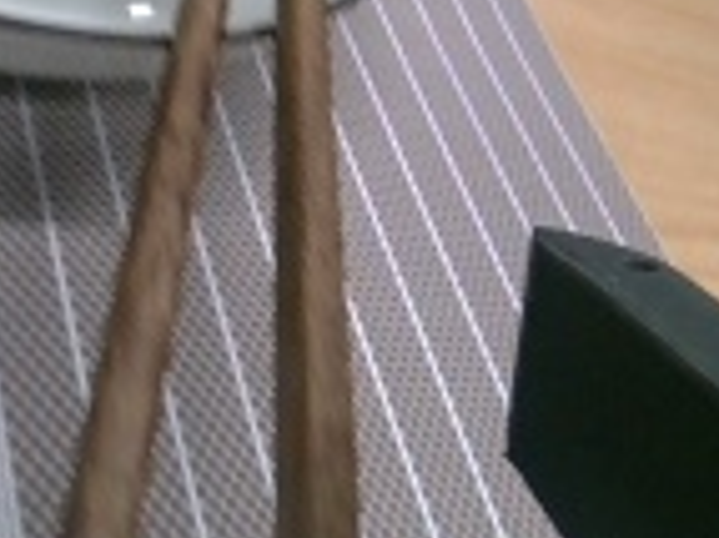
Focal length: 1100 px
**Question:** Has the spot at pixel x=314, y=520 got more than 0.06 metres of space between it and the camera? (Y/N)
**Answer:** Y

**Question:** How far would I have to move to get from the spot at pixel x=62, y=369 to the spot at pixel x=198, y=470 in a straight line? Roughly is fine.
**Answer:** 0.02 metres

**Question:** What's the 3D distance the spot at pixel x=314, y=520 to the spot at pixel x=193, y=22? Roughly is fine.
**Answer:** 0.07 metres

